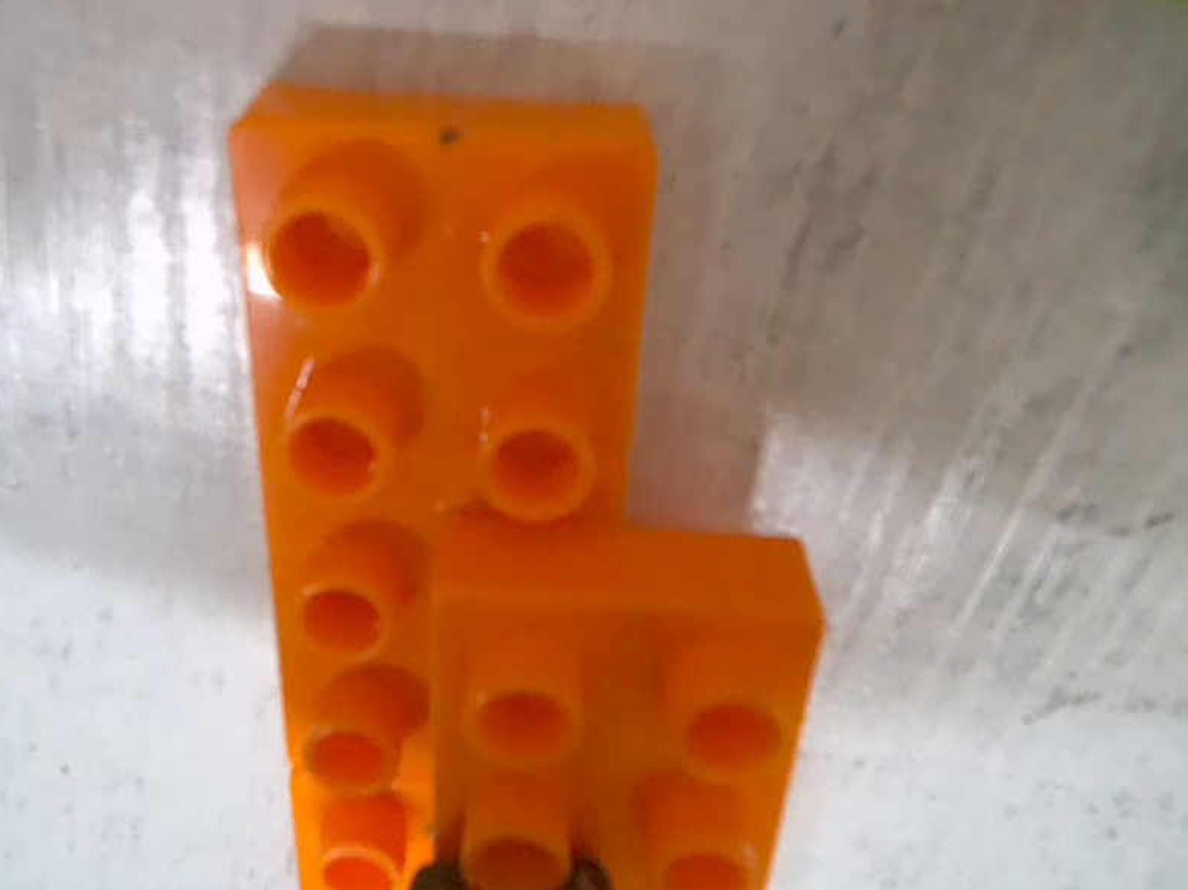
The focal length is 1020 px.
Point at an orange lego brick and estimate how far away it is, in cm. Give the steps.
Position in the image: (624, 648)
Opposite edges: (435, 804), (777, 831)
Size in pixels = sqrt((777 - 435)^2 + (831 - 804)^2) = 343 px
Physical size: about 3.0 cm
Depth = focal length * physical size / size in pixels = 1020 * 3.0 / 343 = 8.9 cm
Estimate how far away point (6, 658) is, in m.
0.112
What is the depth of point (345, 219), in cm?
7.3
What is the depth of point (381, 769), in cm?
9.4
